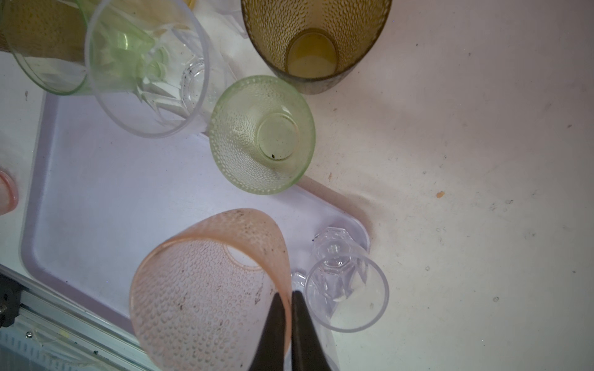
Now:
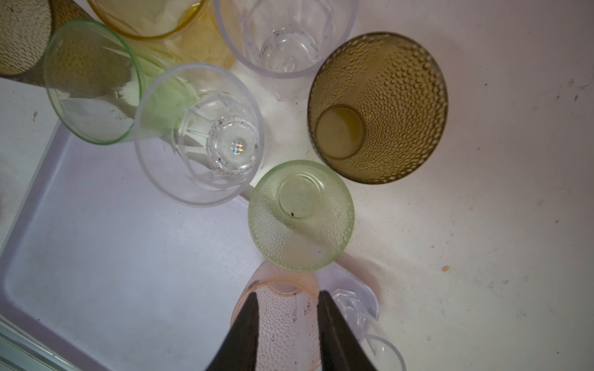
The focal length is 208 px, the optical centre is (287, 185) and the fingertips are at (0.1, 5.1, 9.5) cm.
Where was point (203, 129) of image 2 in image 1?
[174, 80]
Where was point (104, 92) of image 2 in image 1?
[72, 53]
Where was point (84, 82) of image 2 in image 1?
[49, 43]
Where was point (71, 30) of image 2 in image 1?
out of view
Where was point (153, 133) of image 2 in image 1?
[116, 82]
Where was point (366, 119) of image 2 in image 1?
[336, 39]
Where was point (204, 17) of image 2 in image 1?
out of view
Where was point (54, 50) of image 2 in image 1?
[7, 5]
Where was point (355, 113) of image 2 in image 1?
[326, 36]
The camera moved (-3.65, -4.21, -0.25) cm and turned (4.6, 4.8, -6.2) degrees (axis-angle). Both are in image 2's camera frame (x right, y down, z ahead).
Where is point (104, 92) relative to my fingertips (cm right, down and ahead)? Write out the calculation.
Same point in image 1: (72, 53)
Lens distortion: small
Corrected for the turn = (72, 53) rotated by (-4.6, -4.8, 6.2) degrees = (62, 41)
Parallax in y = 41 - 92 = -51 px
Pixels from centre = 41 - 185 = -144 px
Depth = (focal length × move down - pixels from centre × move ahead) / parallax = (208 × (-4.21) - (-144) × (-0.25)) / (-51) = (-875.68 - 36) / (-51) = -911.68 / (-51) = 17.9 cm
Right of the camera ≈ -15.8 cm
Down from the camera ≈ -7.5 cm
From the fingertips = (right, down, depth) - fingertips = (-15.8, -7.5, 17.9) - (0.1, 5.1, 9.5) = (-15.9, -12.6, 8.4) cm
Between the fingers? no
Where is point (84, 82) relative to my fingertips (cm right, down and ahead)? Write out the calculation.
Same point in image 1: (49, 43)
Lens distortion: small
Corrected for the turn = (49, 43) rotated by (-4.6, -4.8, 6.2) degrees = (38, 27)
Parallax in y = 27 - 82 = -55 px
Pixels from centre = 27 - 185 = -158 px
Depth = (focal length × move down - pixels from centre × move ahead) / parallax = (208 × (-4.21) - (-158) × (-0.25)) / (-55) = (-875.68 - 39.5) / (-55) = -915.18 / (-55) = 16.6 cm
Right of the camera ≈ -16.2 cm
Down from the camera ≈ -7.8 cm
From the fingertips = (right, down, depth) - fingertips = (-16.2, -7.8, 16.6) - (0.1, 5.1, 9.5) = (-16.3, -12.9, 7.1) cm
Between the fingers? no
